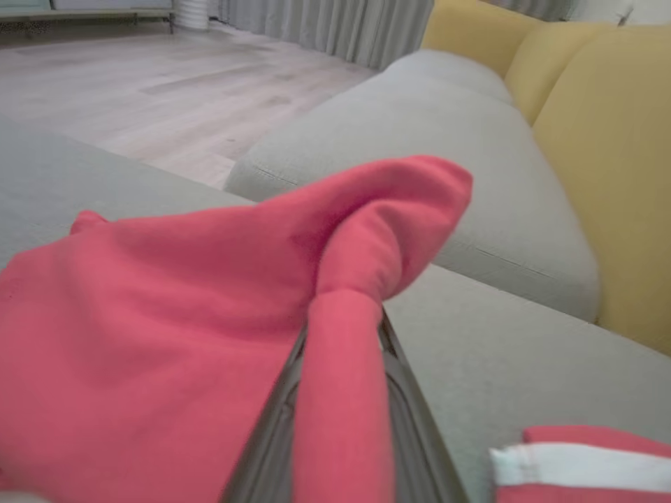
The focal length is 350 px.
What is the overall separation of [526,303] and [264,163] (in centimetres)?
36.5

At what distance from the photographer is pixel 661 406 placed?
0.760ft

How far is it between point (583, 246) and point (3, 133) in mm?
704

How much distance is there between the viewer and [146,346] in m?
0.095

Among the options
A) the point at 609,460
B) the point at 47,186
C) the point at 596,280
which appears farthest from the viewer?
the point at 596,280

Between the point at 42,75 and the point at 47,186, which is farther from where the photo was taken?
the point at 42,75

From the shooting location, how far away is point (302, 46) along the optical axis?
3.371 meters

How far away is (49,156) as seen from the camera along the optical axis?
12.49 inches

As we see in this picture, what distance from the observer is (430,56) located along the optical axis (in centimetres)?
184.3

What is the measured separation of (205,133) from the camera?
1.335 meters

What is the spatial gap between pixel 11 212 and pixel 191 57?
92.93 inches

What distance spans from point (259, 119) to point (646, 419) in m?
1.620

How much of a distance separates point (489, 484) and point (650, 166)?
22.64 inches

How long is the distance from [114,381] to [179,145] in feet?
4.203

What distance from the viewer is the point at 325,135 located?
55.0 centimetres

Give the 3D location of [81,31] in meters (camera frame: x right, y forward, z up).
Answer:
(-1.557, 2.171, 1.354)

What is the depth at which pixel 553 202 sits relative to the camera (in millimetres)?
566

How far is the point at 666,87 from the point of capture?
54.2 centimetres

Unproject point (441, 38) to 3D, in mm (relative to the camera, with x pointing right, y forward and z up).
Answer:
(691, 2315, 1390)

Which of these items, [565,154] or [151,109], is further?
[151,109]

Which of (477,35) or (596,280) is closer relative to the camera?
(596,280)

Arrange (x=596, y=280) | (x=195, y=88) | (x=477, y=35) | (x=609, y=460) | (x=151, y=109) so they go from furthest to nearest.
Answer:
(x=477, y=35)
(x=195, y=88)
(x=151, y=109)
(x=596, y=280)
(x=609, y=460)

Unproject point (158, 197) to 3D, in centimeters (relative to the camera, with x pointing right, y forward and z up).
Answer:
(-15.0, 29.7, 4.6)
